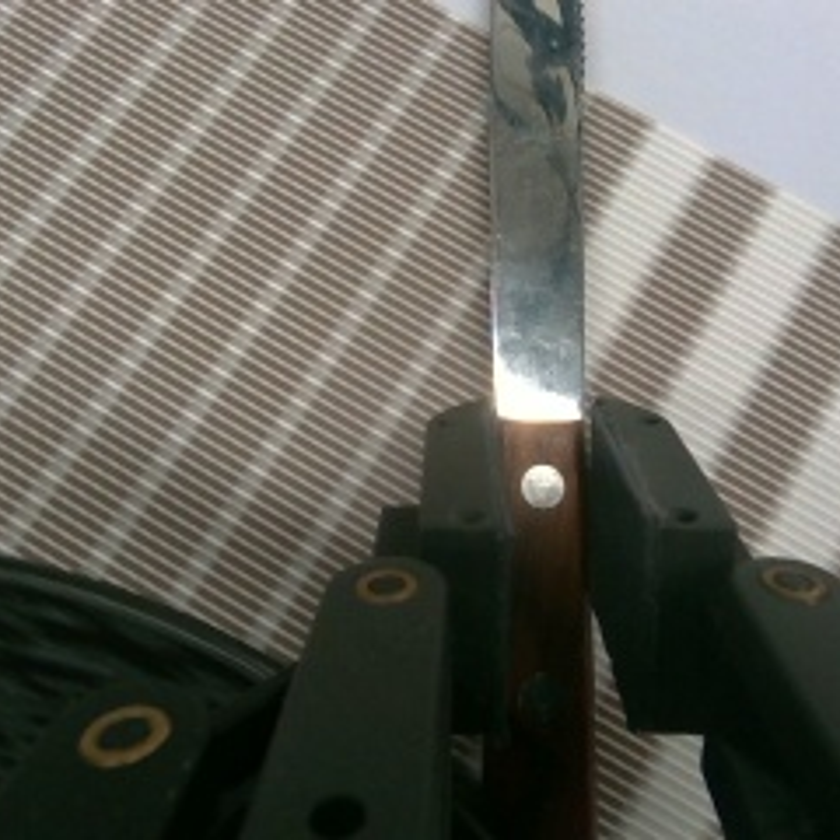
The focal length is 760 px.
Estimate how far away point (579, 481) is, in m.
0.093
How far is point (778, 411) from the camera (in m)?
0.117
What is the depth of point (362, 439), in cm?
11.3
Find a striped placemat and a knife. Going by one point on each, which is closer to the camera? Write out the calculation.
Striped placemat: pixel (110, 222), depth ~ 11.8 cm
Knife: pixel (537, 761), depth ~ 8.7 cm
Depths: 8.7 < 11.8
Answer: knife
